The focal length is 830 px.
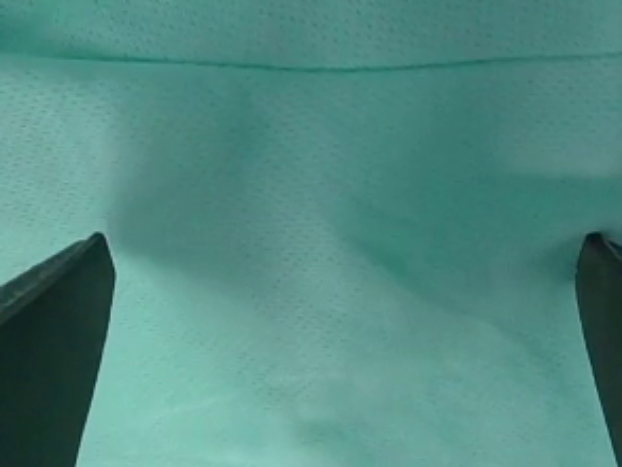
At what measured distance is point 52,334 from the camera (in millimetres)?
124

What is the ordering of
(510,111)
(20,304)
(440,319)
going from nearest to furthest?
(20,304) < (510,111) < (440,319)

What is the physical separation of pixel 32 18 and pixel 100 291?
0.052 meters

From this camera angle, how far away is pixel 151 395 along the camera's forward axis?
18.8 cm

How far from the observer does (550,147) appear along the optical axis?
0.142 m

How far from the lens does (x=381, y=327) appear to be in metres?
0.167

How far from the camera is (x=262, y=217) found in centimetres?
16.1

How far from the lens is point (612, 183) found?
0.143 metres

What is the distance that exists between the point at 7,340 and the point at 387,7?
7.8 centimetres

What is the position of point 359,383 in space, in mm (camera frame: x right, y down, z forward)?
(10, 30, 175)

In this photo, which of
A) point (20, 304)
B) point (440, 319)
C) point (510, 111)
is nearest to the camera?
point (20, 304)

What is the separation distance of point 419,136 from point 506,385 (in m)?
0.055

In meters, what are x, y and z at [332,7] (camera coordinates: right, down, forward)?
(0.004, -0.039, 0.139)

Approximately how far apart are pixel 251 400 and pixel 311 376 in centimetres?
1.5

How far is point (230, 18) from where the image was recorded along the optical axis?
14.4 cm

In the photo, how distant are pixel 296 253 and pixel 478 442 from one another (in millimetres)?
56

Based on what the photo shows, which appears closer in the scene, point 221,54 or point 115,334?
point 221,54

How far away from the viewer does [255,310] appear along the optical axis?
0.172 meters

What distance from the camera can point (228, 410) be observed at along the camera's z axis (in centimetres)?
18.5

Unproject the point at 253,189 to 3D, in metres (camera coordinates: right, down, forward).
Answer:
(-0.011, -0.008, 0.159)

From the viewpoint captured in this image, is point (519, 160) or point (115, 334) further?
point (115, 334)

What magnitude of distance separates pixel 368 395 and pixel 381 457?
16 mm
